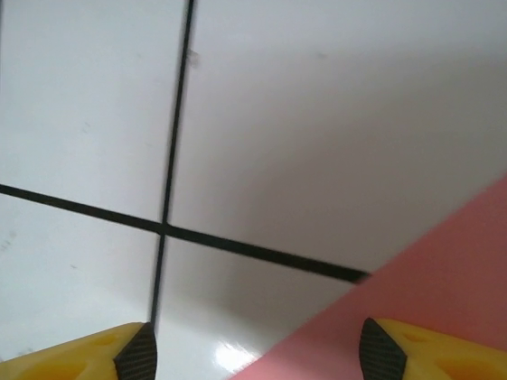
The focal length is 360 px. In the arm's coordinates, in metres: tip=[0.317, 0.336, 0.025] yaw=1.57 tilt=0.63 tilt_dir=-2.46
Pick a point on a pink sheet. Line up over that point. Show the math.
Pink sheet: at (466, 281)
Spot straight below the gripper: (277, 324)
Error right in the picture ≈ 0.048 m
Error up in the picture ≈ 0.016 m
Picture right, in the arm's axes = (cos(yaw), sin(yaw)) = (cos(1.57), sin(1.57)) = (0.001, 1.000)
Picture up, in the arm's axes = (-sin(yaw), cos(yaw)) = (-1.000, 0.001)
Move = error right × picture right + error up × picture up = 0.048 × (0.001, 1.000) + 0.016 × (-1.000, 0.001) = (-0.016, 0.048) m
Goal = tip + move = (0.317, 0.336) + (-0.016, 0.048) = (0.301, 0.384) m
Distance to move = √((-0.016)² + 0.048²) = 0.051 m
Lined up before the move (within 0.02 m)? 0.051 ≥ 0.02, so no
